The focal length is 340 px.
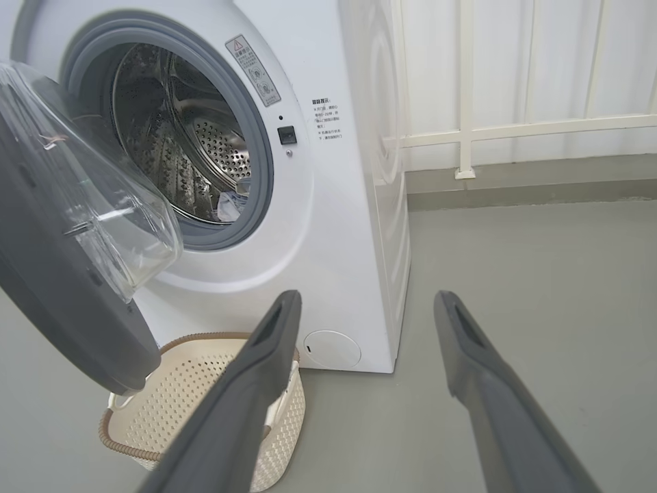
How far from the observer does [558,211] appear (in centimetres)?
101.1

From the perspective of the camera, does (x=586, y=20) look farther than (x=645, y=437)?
Yes

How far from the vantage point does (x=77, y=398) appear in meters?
0.750

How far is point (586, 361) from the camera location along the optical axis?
1.796ft

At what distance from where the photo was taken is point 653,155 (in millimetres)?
1056

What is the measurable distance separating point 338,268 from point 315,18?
0.311 m

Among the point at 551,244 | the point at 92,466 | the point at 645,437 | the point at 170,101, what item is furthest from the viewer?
the point at 551,244

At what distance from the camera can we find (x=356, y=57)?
0.377 meters

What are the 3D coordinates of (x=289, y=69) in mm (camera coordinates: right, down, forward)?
(-42, -194, 372)

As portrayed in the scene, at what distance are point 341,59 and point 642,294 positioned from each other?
0.770 m

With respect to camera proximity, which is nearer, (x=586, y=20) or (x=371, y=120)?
(x=371, y=120)

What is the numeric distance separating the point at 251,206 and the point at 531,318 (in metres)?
0.591

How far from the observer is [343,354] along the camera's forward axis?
600 millimetres

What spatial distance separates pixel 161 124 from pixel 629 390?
1.000 m

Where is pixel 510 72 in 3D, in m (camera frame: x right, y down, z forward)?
(0.587, -0.560, 1.027)

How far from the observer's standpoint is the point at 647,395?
471 mm

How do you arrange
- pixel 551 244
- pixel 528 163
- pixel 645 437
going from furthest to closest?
1. pixel 528 163
2. pixel 551 244
3. pixel 645 437

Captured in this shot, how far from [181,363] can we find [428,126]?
104.0 cm

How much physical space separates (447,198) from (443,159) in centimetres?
18.6

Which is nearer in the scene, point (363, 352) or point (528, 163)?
point (363, 352)

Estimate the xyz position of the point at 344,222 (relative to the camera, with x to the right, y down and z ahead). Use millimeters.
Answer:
(22, -32, 455)

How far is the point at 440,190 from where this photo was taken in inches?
44.65

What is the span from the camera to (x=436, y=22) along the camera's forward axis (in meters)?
1.003
